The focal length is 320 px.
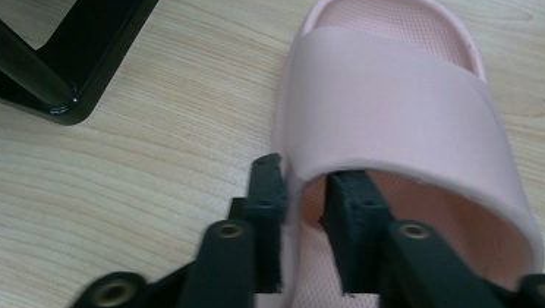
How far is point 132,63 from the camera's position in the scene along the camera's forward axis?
0.194 metres

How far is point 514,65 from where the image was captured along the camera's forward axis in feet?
0.618

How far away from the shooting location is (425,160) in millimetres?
85

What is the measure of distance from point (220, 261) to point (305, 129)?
0.050 metres

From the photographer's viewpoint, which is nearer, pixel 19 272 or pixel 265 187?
pixel 265 187

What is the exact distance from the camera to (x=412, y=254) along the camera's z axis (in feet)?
0.199

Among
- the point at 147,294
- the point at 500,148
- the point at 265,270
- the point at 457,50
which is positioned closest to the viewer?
the point at 147,294

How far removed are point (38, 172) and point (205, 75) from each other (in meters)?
0.105

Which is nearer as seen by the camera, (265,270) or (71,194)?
(265,270)

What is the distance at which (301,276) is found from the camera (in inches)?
5.49

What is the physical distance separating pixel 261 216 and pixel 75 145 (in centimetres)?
14.8

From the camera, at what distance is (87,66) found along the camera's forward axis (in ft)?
0.593

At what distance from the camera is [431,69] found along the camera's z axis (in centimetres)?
11.7

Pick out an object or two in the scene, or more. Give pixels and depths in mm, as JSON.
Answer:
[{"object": "pink slipper", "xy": [397, 109], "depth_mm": 95}]

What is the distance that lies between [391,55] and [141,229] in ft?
0.458

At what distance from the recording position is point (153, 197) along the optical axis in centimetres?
16.5

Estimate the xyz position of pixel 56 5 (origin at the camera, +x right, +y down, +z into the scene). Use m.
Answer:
(-0.142, -0.098, 0.211)

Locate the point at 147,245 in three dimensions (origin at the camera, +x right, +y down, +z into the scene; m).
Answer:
(-0.062, 0.045, 0.157)
